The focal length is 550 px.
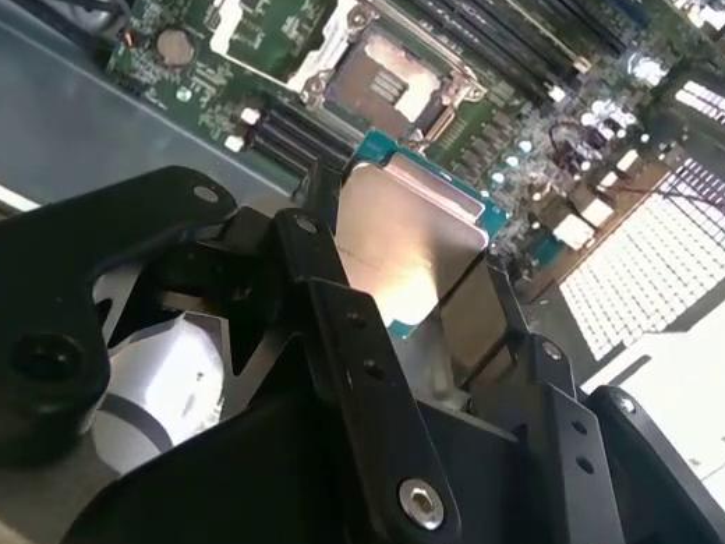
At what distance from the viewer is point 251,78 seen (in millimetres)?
330

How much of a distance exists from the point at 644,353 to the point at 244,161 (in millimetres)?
257

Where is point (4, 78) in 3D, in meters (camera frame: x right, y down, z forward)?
(-0.184, -0.100, 0.286)

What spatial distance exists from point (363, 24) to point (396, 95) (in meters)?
0.046

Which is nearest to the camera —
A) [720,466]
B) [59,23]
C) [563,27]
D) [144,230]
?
[144,230]

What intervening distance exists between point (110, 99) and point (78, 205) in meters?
0.272

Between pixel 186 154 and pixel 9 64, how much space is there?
0.323 ft

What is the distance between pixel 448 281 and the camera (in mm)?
153

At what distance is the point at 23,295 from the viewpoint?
0.068m

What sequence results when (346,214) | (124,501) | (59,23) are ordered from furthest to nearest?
(59,23) > (346,214) > (124,501)

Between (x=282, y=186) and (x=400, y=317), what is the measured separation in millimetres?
224

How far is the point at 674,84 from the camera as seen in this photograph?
32.2 cm

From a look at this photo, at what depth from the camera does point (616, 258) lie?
0.325m

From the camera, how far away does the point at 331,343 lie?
80 millimetres

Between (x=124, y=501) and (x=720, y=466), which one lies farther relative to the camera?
(x=720, y=466)

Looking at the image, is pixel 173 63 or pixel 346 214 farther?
pixel 173 63

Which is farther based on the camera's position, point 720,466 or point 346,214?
point 720,466

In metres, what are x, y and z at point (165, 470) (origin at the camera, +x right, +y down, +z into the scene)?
(-0.022, 0.022, 0.063)

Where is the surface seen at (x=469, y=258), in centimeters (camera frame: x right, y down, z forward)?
(2.9, -0.4, 14.9)

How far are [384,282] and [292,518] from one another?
0.309ft

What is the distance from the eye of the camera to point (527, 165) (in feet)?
1.165

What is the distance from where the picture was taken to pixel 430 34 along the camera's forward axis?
31.2cm

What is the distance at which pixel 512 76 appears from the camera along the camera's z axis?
321 mm
